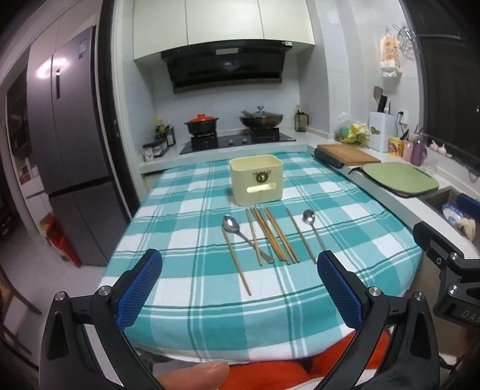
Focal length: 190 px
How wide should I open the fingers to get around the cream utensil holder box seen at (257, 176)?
Roughly 0.163 m.
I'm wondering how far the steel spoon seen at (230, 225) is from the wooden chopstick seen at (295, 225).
Roughly 0.176 m.
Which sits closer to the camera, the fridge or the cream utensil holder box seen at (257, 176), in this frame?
The cream utensil holder box.
